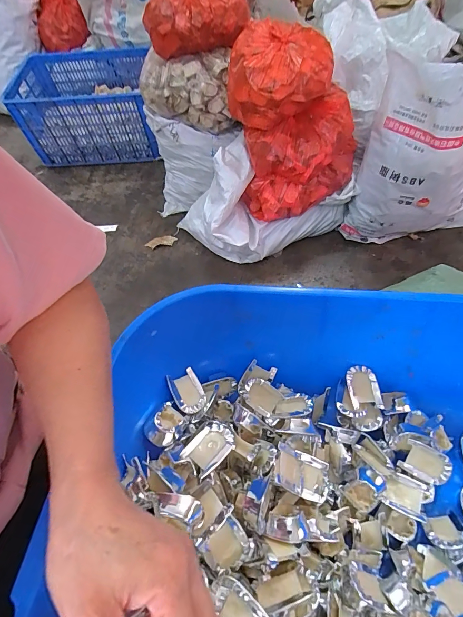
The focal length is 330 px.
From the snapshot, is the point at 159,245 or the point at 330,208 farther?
the point at 159,245

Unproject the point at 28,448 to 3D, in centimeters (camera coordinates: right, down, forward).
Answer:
(-18.8, 13.0, 32.0)

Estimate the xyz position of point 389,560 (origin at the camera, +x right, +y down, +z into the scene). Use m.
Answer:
(0.175, 0.277, 0.358)

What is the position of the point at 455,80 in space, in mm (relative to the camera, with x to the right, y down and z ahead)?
(554, -563, 765)

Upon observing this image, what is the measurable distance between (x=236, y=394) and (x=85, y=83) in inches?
71.00

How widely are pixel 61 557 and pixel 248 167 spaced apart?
3.473 feet

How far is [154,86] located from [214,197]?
1.350 ft

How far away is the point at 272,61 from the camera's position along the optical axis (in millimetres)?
821

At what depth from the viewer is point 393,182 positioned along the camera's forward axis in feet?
3.243

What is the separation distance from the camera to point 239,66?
0.871m

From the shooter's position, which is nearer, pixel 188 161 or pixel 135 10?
pixel 188 161

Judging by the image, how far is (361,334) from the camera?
0.397 m

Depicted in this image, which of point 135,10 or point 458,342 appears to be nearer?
point 458,342

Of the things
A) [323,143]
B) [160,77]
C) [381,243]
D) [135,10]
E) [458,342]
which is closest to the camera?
[458,342]

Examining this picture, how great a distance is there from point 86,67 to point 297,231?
1.343 metres

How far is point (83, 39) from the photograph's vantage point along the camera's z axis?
1.664m

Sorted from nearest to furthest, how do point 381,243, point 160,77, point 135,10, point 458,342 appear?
1. point 458,342
2. point 160,77
3. point 381,243
4. point 135,10

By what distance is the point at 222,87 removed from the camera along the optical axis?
0.993 metres

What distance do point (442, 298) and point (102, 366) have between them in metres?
0.355

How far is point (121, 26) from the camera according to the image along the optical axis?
5.081 feet

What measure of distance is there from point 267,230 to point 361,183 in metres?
0.356

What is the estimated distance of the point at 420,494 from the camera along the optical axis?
365 mm

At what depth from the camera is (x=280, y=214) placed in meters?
1.063
